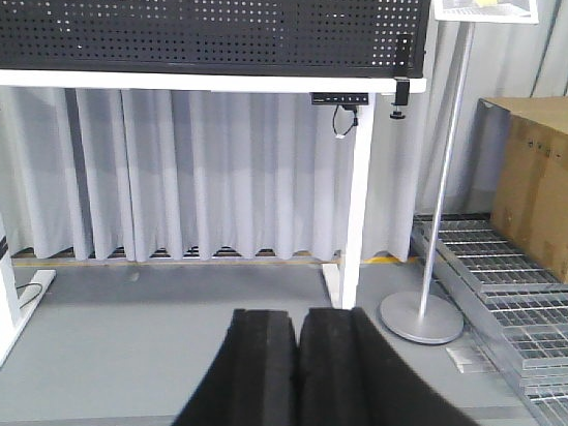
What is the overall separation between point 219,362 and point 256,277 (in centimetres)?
188.4

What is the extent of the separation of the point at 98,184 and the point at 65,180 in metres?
0.111

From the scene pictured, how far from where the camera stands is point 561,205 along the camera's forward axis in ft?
5.229

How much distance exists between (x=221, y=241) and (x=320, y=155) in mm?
536

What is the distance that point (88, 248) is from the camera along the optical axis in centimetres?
199.3

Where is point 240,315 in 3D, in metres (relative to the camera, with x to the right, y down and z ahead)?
(-0.010, 0.024, 0.120)

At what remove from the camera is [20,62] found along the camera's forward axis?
107.3 centimetres

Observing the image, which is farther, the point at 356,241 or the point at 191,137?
the point at 191,137

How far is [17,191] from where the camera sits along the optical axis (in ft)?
6.292

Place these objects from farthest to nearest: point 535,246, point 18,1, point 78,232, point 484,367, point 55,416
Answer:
point 78,232 > point 535,246 > point 484,367 > point 55,416 > point 18,1

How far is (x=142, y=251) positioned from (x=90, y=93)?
0.610 metres

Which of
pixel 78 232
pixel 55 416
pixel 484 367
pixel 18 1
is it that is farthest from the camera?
pixel 78 232

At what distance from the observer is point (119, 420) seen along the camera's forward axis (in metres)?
1.320

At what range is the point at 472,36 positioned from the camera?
1.395 meters

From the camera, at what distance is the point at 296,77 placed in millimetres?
1132

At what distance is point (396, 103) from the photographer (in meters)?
1.144

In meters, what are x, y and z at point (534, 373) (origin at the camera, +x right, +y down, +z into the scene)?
(0.684, 0.440, 1.396)

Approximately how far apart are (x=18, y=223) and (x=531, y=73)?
207.1cm

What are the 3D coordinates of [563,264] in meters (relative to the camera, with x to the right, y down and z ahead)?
(0.878, 0.161, 1.600)

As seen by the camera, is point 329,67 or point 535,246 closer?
point 329,67

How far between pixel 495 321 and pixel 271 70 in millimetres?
1006

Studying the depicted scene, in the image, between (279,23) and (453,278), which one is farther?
(453,278)

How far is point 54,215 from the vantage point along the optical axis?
196.7cm
